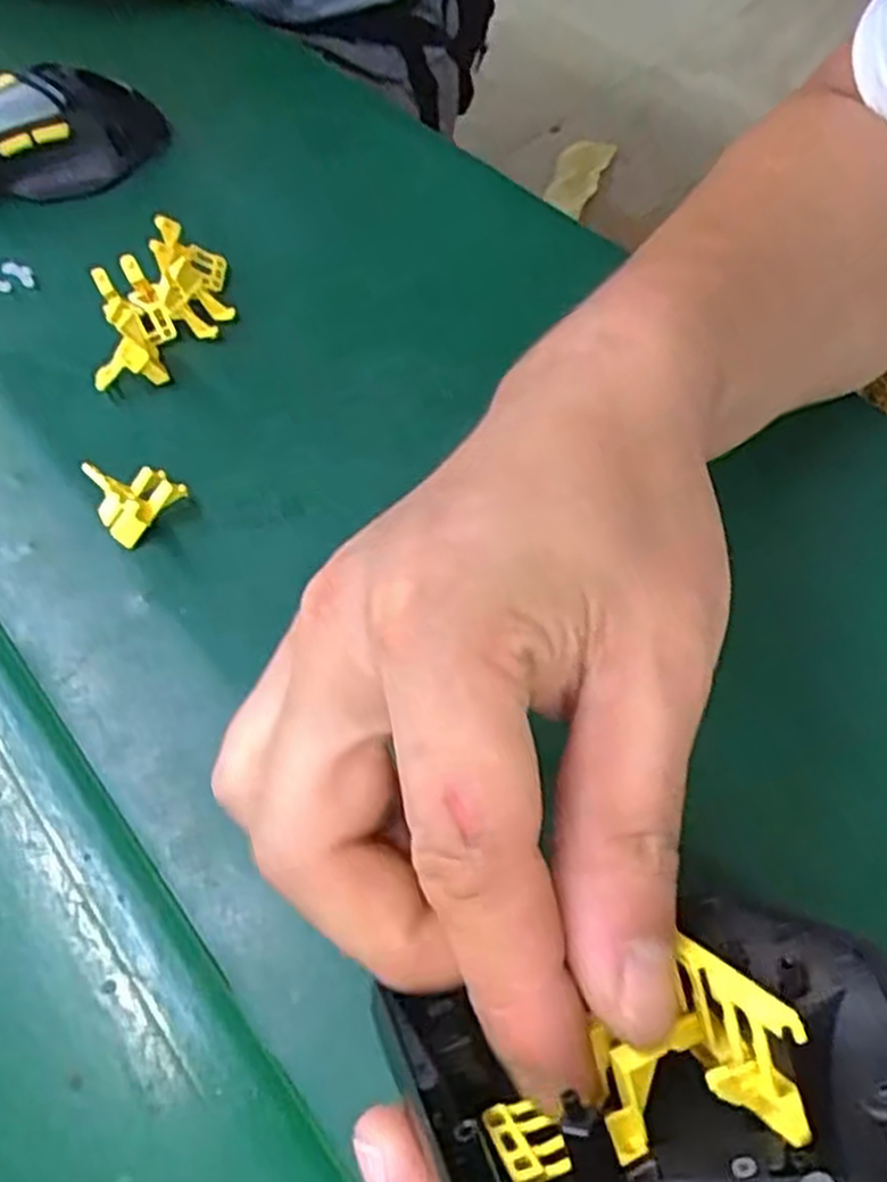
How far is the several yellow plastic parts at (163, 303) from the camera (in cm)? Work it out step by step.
Edges: (163, 214), (163, 386)
Physical span ≈ 7.3 cm
Span in the image = 386 − 214 = 172 px
Focal length ≈ 900 px
Depth = focal length × physical span ÷ span in the image = 900 × 7.3 ÷ 172 = 38.2 cm
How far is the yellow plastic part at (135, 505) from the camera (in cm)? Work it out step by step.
Edges: (81, 466), (188, 496)
Physical span ≈ 4.0 cm
Span in the image = √((188 − 81)² + (496 − 466)²) = 111 px
Depth = focal length × physical span ÷ span in the image = 900 × 4.0 ÷ 111 = 32.4 cm
